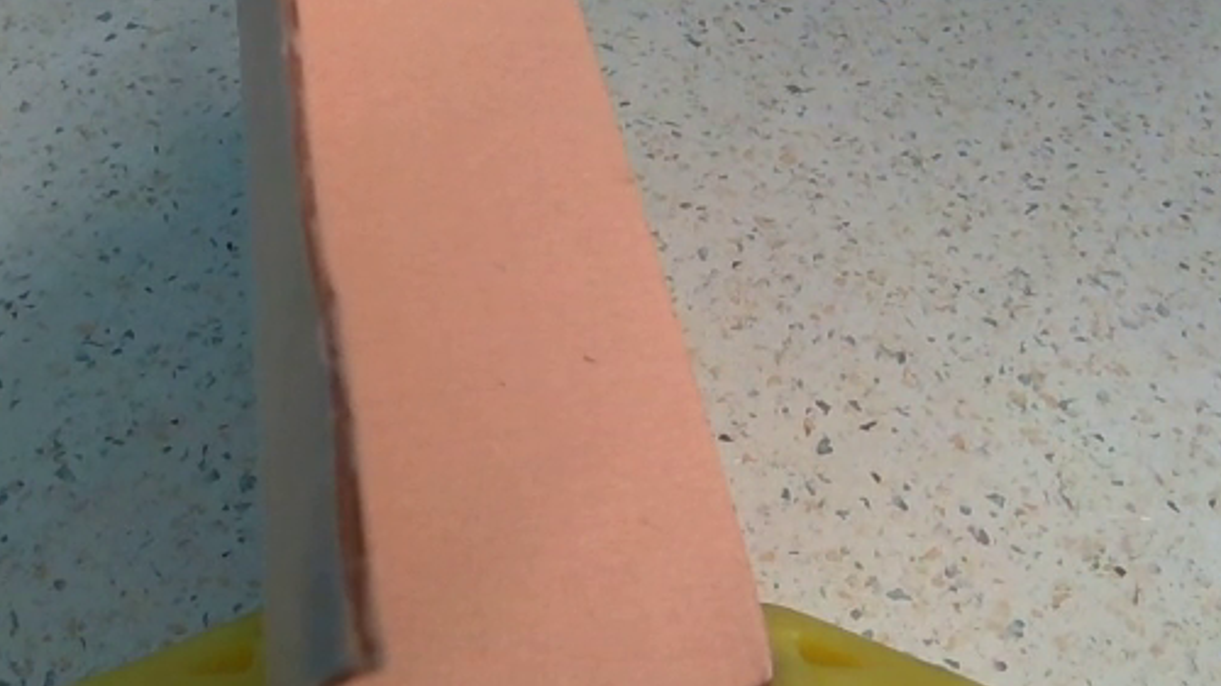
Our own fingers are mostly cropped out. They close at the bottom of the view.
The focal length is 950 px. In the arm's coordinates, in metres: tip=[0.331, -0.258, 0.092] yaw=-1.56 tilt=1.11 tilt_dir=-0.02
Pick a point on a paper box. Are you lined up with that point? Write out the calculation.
Paper box: at (482, 269)
Where the gripper would land if lowered straight down: (518, 667)
Error right in the picture ~ -0.006 m
Error up in the picture ~ 0.029 m
Picture right, in the arm's axes = (cos(yaw), sin(yaw)) = (cos(-1.56), sin(-1.56)) = (0.011, -1.000)
Picture up, in the arm's axes = (-sin(yaw), cos(yaw)) = (1.000, 0.011)
Move = error right * picture right + error up * picture up = -0.006 * (0.011, -1.000) + 0.029 * (1.000, 0.011) = (0.029, 0.006) m
Target = tip + move = (0.331, -0.258) + (0.029, 0.006) = (0.360, -0.252) m
Length of the move = sqrt(0.029**2 + 0.006**2) = 0.030 m
Lined up (within 0.02 m)? 0.030 >= 0.02, so no
